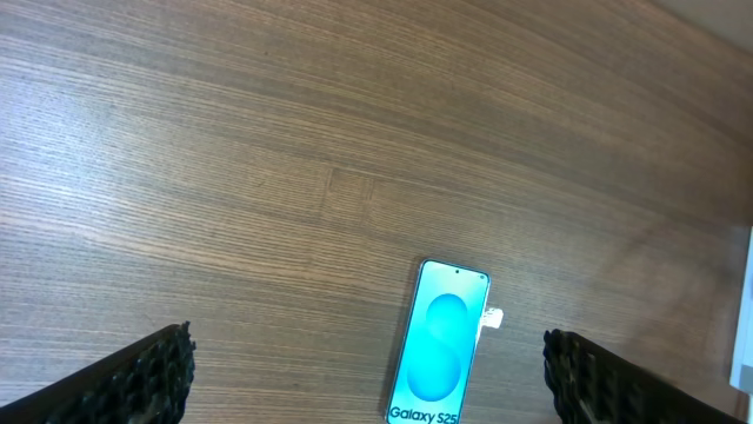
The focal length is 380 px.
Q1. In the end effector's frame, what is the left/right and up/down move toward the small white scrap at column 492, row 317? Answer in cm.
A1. 11.0 centimetres to the right, 17.6 centimetres down

